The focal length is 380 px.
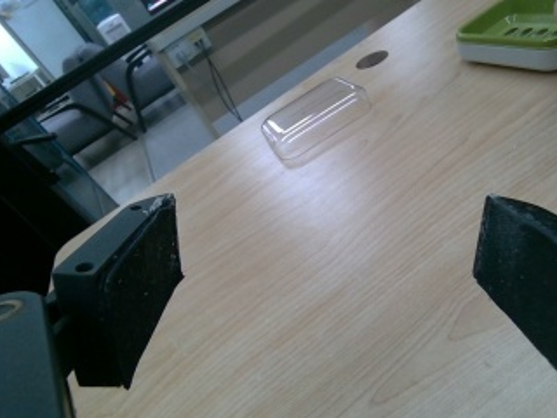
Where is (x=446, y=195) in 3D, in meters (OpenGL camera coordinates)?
(0.137, 0.011, -0.303)

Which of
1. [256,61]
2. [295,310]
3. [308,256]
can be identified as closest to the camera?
[295,310]

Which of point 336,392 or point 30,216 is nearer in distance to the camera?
point 336,392

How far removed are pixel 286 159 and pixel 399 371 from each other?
29.6 cm

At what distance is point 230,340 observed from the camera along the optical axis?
305 mm

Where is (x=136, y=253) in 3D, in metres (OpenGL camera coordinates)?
(-0.030, -0.009, -0.081)

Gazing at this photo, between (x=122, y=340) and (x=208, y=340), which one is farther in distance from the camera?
(x=208, y=340)

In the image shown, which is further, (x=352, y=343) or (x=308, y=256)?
(x=308, y=256)

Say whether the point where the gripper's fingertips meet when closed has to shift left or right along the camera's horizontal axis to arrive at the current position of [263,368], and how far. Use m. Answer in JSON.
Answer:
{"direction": "left", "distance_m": 0.024}

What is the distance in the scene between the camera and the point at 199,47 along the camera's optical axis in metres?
1.502

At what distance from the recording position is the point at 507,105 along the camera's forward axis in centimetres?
34.3

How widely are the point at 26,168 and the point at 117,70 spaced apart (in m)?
2.091

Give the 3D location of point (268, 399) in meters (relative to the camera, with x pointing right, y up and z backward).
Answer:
(-0.006, -0.128, -0.252)

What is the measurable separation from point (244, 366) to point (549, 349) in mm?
238

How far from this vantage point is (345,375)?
0.782 feet

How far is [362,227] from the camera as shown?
323mm

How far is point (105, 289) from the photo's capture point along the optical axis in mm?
70

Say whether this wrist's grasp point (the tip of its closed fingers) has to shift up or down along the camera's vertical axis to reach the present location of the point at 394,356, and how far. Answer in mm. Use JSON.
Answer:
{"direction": "down", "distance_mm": 89}

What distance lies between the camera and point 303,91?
0.583 meters

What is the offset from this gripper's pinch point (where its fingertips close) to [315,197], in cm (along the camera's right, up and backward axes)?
(2.5, 1.3, -27.1)

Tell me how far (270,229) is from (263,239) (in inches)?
0.53

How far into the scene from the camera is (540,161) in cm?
28.2

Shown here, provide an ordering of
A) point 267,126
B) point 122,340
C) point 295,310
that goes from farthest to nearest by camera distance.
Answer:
1. point 267,126
2. point 295,310
3. point 122,340

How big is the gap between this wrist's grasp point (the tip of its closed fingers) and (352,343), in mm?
170

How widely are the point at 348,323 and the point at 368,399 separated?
0.054 metres

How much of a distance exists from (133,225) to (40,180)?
1.325 meters

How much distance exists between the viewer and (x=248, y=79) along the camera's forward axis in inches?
62.45
